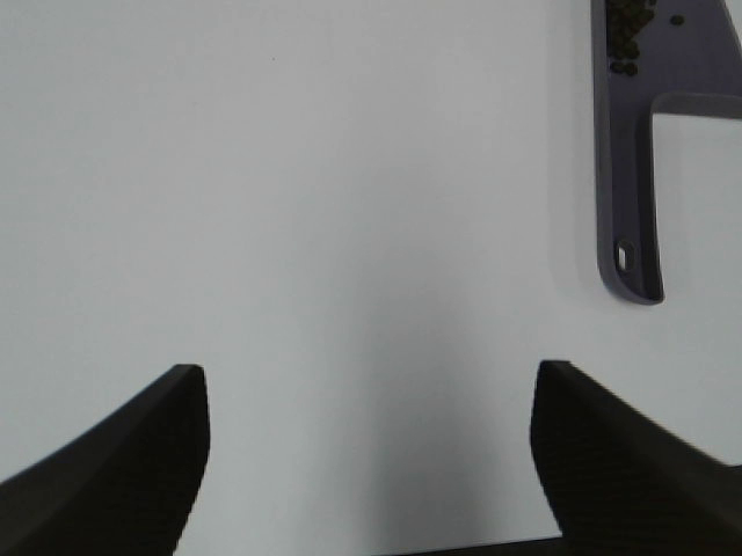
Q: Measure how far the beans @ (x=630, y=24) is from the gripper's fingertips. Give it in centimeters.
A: That's about 37.3 centimetres.
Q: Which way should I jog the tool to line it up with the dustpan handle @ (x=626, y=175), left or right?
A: Right, as far as I can tell.
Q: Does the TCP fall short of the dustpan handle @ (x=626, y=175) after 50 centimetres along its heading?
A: no
